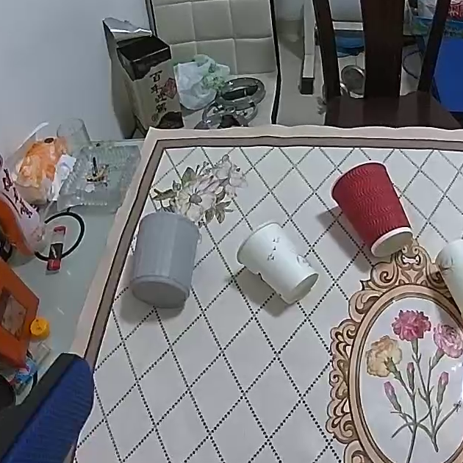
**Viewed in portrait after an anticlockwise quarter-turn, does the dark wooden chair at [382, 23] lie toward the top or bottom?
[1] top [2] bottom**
[1]

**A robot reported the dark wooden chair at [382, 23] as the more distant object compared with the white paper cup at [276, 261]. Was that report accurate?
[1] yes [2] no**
[1]

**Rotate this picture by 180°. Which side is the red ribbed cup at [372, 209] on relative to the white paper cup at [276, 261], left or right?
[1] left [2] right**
[1]

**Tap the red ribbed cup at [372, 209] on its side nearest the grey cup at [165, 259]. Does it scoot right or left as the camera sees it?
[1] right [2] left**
[1]

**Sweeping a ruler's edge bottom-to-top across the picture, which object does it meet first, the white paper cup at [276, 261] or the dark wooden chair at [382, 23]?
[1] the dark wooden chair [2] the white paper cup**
[2]

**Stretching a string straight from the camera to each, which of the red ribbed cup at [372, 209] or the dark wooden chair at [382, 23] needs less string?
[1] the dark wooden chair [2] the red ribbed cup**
[2]

